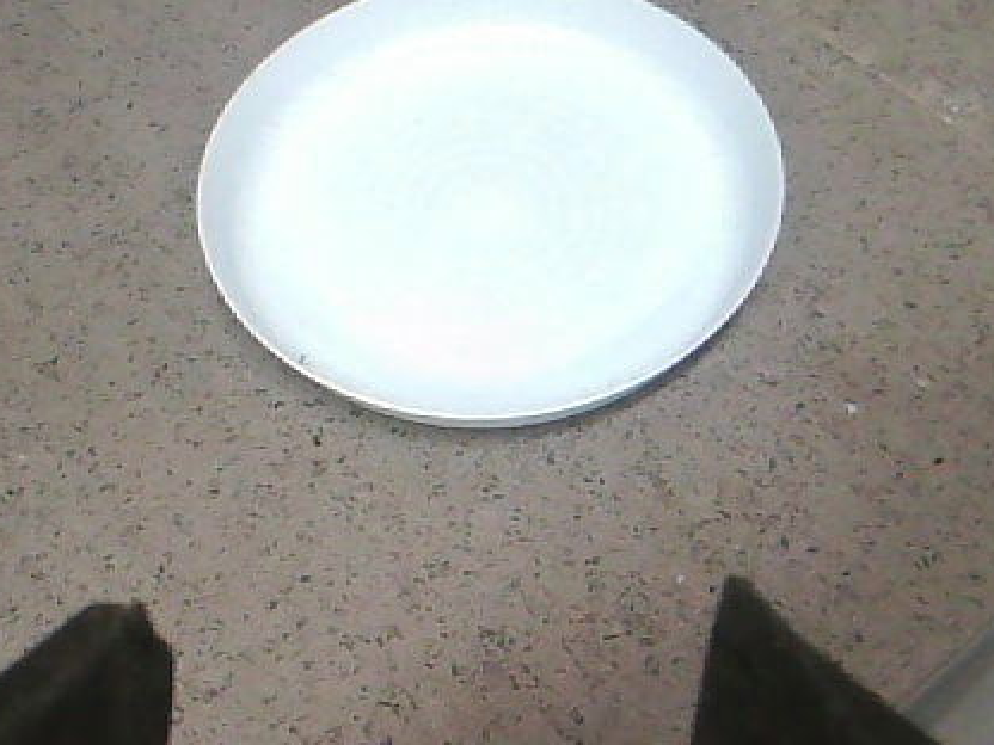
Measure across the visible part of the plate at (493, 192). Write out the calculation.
Actual size ~ 18.2 cm
Edges: (197, 200), (782, 200)
Size in the image = 782 - 197 = 585 px
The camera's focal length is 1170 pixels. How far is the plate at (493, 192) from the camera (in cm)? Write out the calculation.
Depth = focal length * actual size / size in the image = 1170 * 18.2 / 585 = 36.4 cm
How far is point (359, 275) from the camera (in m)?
0.371
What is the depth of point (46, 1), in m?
0.459
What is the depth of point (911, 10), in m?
0.419
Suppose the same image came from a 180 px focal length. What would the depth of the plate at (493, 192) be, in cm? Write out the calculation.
Depth = focal length * actual size / size in the image = 180 * 18.2 / 585 = 5.6 cm
